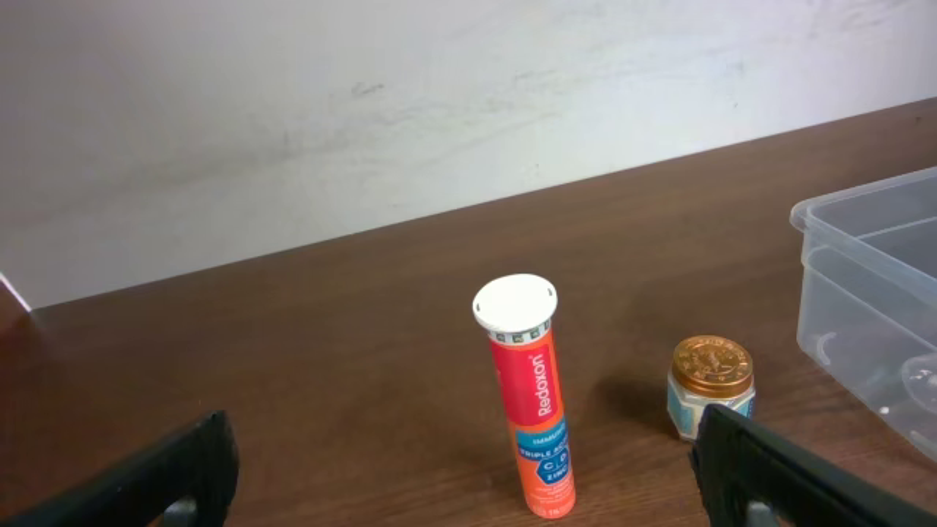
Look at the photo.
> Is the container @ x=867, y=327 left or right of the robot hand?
The container @ x=867, y=327? right.
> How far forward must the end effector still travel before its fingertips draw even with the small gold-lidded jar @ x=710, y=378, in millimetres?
120 millimetres more.
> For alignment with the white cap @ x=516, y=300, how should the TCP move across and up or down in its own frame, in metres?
In gripper coordinates, pointing the fingers straight at the white cap @ x=516, y=300 calls for a shift of 0.018 metres right and 0.021 metres down.
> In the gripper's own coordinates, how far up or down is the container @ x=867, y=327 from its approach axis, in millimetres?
In the gripper's frame, the vertical correction needed to align with the container @ x=867, y=327 is 70 millimetres down.
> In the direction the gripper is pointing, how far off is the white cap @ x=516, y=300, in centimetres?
Something like 8.7 centimetres.
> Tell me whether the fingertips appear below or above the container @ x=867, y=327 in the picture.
The fingertips appear below the container @ x=867, y=327 in the picture.
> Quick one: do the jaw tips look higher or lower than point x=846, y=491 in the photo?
The jaw tips are higher in the photo.
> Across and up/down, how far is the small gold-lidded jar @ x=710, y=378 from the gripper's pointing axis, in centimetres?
The gripper should go 12.2 centimetres right and 8.6 centimetres down.
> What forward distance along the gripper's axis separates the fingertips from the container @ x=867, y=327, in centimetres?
Roughly 14.3 centimetres.
